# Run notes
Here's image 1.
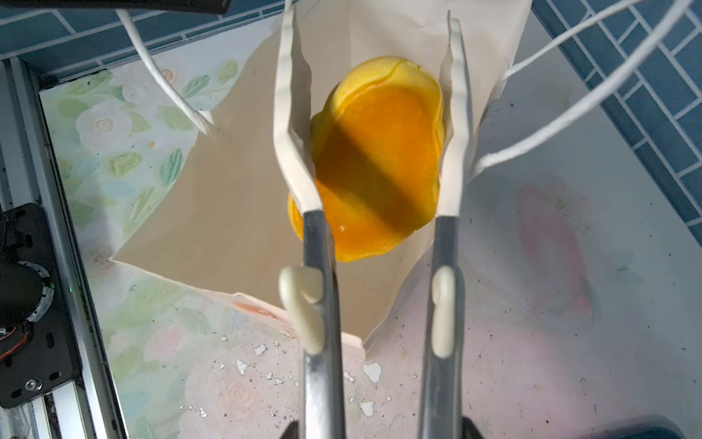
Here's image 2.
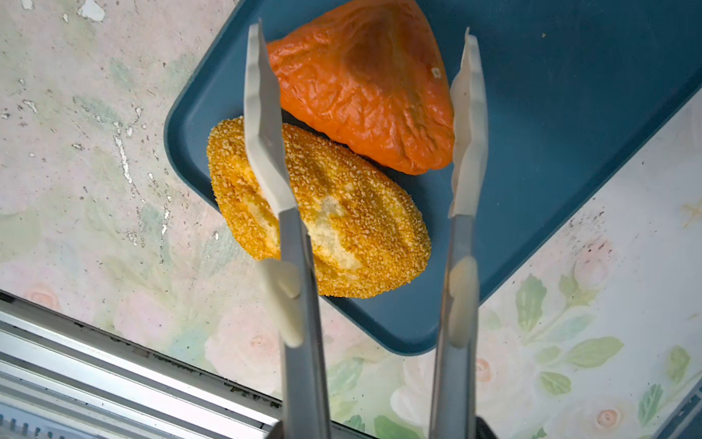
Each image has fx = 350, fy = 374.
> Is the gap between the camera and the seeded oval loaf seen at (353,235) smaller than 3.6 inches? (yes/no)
no
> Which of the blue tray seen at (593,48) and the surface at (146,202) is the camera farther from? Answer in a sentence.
The surface at (146,202) is further.
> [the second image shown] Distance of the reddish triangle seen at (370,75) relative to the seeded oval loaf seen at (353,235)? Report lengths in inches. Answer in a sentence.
It comes to 3.6 inches.
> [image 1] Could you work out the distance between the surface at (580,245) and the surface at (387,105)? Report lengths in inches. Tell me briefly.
About 16.3 inches.
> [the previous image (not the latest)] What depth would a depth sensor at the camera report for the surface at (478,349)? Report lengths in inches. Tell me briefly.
About 15.1 inches from the camera.
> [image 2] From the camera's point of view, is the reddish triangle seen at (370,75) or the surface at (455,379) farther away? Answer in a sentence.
I think the reddish triangle seen at (370,75).
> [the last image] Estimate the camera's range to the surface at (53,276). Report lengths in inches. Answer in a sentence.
I'd say 11.9 inches.
